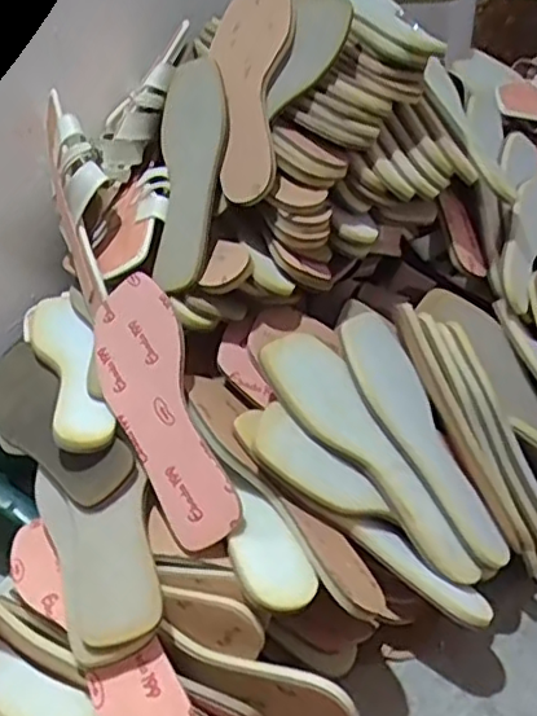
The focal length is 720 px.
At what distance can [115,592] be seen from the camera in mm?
499

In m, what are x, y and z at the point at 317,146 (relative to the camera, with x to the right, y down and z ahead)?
(0.043, -0.185, 0.630)

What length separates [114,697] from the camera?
47.4cm

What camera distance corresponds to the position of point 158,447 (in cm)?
56.4

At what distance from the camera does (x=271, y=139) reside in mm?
631

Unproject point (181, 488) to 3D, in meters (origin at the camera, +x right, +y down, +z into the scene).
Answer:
(-0.067, 0.100, 0.550)

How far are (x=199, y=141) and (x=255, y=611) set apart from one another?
39.8 cm

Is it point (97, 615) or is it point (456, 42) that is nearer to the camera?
point (97, 615)

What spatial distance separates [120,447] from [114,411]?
0.099ft

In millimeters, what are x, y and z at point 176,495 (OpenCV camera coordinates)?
(-71, 105, 550)

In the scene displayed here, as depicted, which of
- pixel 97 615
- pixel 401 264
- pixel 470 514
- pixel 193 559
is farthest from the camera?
pixel 401 264

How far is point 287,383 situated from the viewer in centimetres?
58.1

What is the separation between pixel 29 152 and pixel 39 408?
260 mm

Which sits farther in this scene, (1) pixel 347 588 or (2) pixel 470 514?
(2) pixel 470 514

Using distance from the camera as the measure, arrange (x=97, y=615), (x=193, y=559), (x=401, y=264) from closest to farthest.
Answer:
(x=97, y=615)
(x=193, y=559)
(x=401, y=264)

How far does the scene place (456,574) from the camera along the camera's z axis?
22.67 inches

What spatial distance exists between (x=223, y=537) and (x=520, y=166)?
56.5 cm

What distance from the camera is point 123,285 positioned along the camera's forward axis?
0.62 meters

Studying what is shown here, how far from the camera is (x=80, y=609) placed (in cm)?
49.5

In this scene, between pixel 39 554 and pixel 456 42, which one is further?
pixel 456 42

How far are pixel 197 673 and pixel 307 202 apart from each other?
0.39 metres

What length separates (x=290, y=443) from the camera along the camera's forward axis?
580mm

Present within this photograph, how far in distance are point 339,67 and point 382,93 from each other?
5.9 cm
